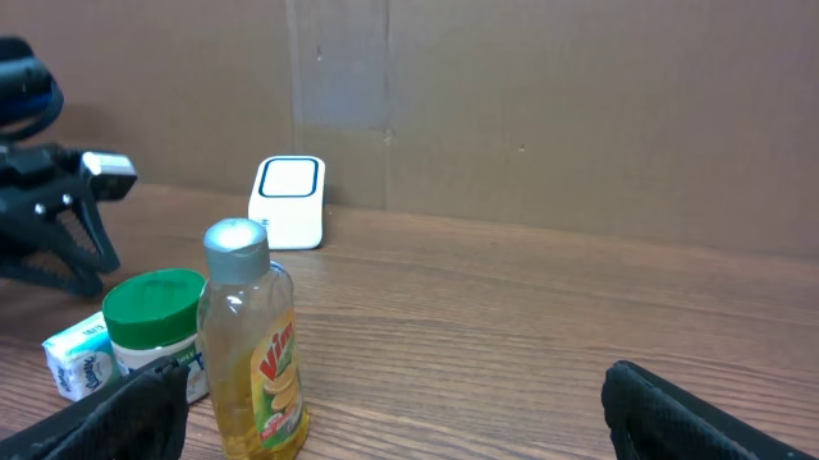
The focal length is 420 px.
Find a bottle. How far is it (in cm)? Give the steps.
Location: (250, 345)
Opposite edges: (198, 346), (296, 334)
Size in pixels = sqrt((296 - 198)^2 + (346 - 334)^2) = 99 px
True size ≈ 5.2 cm
Depth = focal length * true size / size in pixels = 420 * 5.2 / 99 = 22.1 cm
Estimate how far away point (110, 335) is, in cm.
27.1
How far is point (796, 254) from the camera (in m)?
0.552
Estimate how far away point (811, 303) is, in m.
0.454
